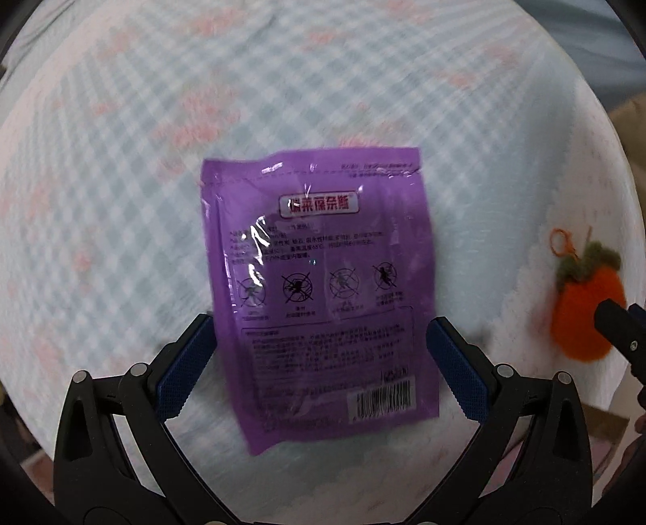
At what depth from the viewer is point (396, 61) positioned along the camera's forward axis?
0.355 ft

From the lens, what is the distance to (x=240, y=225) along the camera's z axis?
9.9cm

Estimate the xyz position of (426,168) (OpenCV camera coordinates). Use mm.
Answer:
(54, -43, 112)

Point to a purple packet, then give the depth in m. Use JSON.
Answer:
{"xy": [323, 291], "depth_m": 0.103}

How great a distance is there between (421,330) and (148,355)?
143 millimetres

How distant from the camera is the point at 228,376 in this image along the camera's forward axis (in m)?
0.100

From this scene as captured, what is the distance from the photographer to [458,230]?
4.46 inches

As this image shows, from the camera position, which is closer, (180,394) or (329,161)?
(180,394)

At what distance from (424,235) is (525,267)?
0.082 m

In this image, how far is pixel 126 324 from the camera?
3.87 inches

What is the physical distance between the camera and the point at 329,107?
4.17 inches

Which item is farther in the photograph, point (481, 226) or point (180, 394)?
point (481, 226)

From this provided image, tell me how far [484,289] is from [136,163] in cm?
20.5

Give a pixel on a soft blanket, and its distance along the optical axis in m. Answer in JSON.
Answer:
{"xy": [120, 161], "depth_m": 0.098}

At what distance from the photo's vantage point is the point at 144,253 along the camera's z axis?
0.101m

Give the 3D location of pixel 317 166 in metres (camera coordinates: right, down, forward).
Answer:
(-0.001, -0.037, 0.103)

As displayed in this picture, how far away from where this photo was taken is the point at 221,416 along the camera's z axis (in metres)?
0.101

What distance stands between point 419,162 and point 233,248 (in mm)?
97
